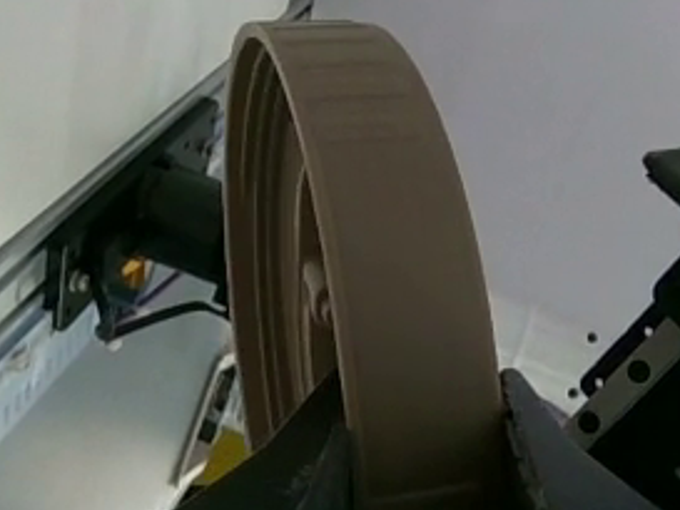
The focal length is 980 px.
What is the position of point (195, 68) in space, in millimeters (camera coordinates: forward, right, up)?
(644, -93, 122)

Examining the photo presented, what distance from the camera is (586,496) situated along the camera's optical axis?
9.0cm

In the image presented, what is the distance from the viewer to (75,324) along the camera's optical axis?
602mm

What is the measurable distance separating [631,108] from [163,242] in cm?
42.6

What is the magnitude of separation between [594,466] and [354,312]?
0.104 ft

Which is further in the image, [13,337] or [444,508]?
[13,337]

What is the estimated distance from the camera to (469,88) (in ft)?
2.772

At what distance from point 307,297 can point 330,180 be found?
8.3 centimetres

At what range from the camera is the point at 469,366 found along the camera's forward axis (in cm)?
11.5

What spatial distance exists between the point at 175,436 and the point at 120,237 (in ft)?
1.479

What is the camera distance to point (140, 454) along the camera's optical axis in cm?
88.0

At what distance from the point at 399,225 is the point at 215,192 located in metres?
0.487

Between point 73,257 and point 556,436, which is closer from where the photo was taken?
point 556,436

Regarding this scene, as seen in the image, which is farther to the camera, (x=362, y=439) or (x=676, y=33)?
(x=676, y=33)

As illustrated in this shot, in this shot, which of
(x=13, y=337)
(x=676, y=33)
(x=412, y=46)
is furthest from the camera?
(x=412, y=46)

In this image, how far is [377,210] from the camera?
11.4 cm

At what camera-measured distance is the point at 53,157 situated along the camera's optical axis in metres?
0.494

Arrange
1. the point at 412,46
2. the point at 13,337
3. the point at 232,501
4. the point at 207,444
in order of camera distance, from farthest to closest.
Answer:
the point at 207,444 → the point at 412,46 → the point at 13,337 → the point at 232,501

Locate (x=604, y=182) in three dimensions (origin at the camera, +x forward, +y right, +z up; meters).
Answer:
(0.848, 0.234, 0.064)

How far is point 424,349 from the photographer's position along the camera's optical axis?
0.114 m

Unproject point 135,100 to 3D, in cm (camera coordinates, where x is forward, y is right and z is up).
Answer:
(56.6, -11.5, 8.8)

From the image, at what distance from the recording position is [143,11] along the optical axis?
0.528 meters
